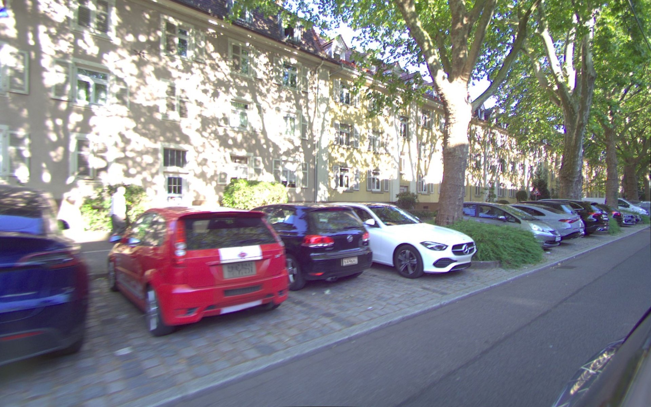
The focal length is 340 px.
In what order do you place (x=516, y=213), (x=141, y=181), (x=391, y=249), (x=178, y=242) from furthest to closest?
(x=141, y=181) → (x=516, y=213) → (x=391, y=249) → (x=178, y=242)

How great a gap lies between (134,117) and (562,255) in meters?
16.8

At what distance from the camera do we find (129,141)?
14730 mm

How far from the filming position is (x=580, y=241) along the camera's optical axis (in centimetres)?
1267

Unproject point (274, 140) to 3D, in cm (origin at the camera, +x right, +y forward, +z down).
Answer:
(-273, 1958, -332)

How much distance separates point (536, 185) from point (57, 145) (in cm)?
4946

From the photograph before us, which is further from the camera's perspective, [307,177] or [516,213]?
[307,177]

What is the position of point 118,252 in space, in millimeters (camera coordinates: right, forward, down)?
(-3203, 5323, 804)

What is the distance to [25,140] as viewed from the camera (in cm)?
1250

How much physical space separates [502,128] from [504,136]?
160 cm

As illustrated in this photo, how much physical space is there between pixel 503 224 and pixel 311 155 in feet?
43.9

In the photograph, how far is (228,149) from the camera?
1775 centimetres

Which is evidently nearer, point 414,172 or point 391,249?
point 391,249

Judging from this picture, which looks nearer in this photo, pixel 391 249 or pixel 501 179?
pixel 391 249

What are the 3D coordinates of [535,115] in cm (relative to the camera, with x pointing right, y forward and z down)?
(1955, 3065, -741)

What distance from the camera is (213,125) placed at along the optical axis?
17248mm

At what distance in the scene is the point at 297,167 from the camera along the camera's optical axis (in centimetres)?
2089

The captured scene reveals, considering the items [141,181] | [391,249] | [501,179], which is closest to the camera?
[391,249]

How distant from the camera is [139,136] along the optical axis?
15.0 metres

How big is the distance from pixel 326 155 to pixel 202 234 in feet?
61.6

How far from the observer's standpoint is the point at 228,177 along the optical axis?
17.7 metres

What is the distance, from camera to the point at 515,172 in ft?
144

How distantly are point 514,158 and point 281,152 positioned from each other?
36.3 metres
